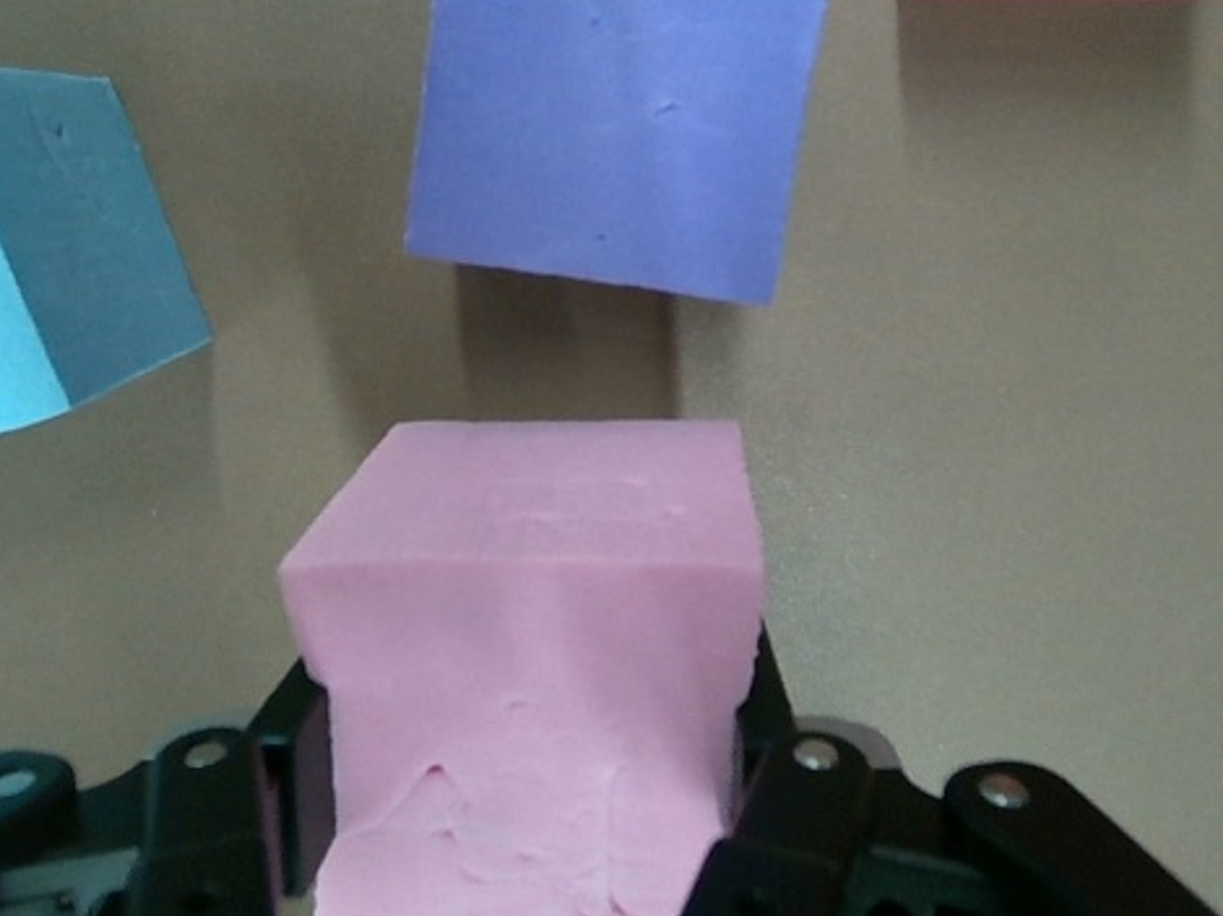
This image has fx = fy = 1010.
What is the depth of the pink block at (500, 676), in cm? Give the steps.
Real size ≈ 5.7 cm
Edges: (313, 676), (750, 676)
Size in pixels = 750 − 313 = 437 px
Depth = focal length × real size / size in pixels = 1010 × 5.7 / 437 = 13.2 cm
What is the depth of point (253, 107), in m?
0.213
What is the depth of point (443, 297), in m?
0.220
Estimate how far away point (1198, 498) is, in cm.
22.8
